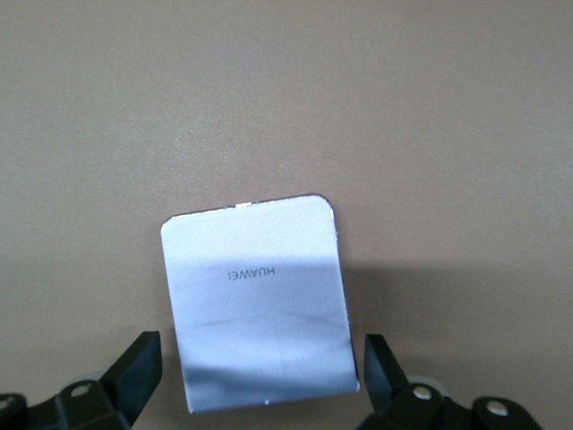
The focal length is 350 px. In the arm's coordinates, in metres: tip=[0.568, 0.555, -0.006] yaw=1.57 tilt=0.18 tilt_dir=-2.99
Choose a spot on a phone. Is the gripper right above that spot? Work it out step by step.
Phone: pixel (258, 300)
Going straight down, the gripper lands at: (265, 342)
Error right in the image ≈ -0.001 m
Error up in the image ≈ 0.025 m
Image right, in the arm's axes = (cos(yaw), sin(yaw)) = (cos(1.57), sin(1.57)) = (0.001, 1.000)
Image up, in the arm's axes = (-sin(yaw), cos(yaw)) = (-1.000, 0.001)
Move = error right * image right + error up * image up = -0.001 * (0.001, 1.000) + 0.025 * (-1.000, 0.001) = (-0.025, -0.001) m
Goal = tip + move = (0.568, 0.555) + (-0.025, -0.001) = (0.543, 0.554) m
Distance to move = sqrt((-0.025)^2 + (-0.001)^2) = 0.025 m
Lined up (within 0.02 m)? 0.025 >= 0.02, so no
